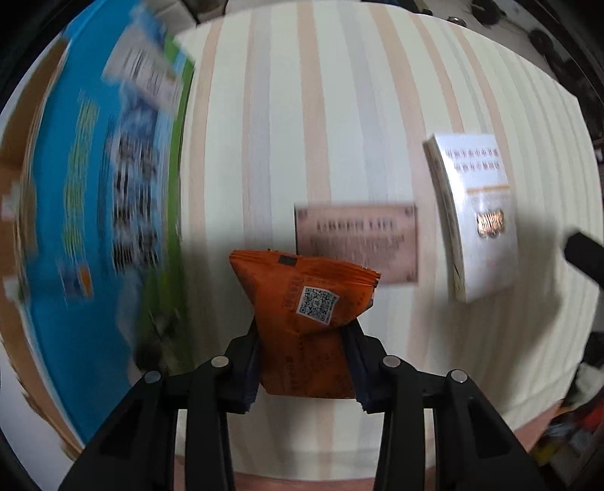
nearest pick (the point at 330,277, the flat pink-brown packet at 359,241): the point at 330,277
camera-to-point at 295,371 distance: 92 millimetres
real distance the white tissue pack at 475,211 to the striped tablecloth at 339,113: 102 millimetres
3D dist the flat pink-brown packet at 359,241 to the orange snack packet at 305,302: 51 millimetres
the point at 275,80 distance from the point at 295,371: 163 millimetres
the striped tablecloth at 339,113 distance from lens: 115 millimetres
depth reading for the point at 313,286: 91 millimetres
